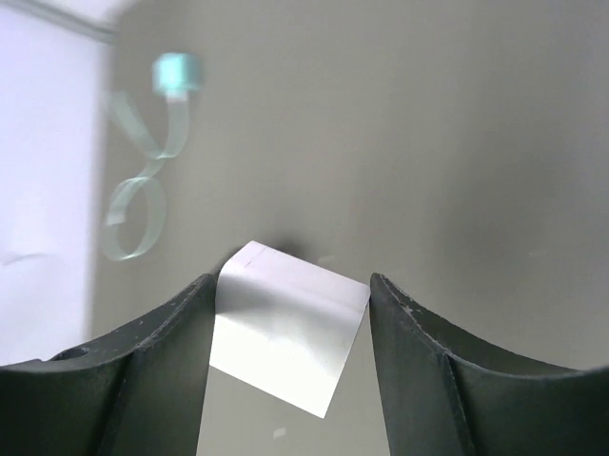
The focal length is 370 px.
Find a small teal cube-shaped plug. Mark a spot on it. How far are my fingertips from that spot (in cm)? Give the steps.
Where the fingertips would meet: pixel (295, 281), depth ≈ 14.9 cm
Small teal cube-shaped plug: pixel (176, 70), depth ≈ 49.0 cm
Forward = object depth - fingertip depth = 49.0 - 14.9 = 34.1 cm
Right of the fingertips ≈ -16.6 cm
Down from the fingertips ≈ -23.3 cm
Straight-line distance = sqrt(forward^2 + right^2 + down^2) = sqrt(34.1^2 + (-16.6)^2 + (-23.3)^2) = 44.5 cm
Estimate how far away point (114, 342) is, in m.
0.081
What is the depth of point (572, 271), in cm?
21.9
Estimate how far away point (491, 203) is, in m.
0.250
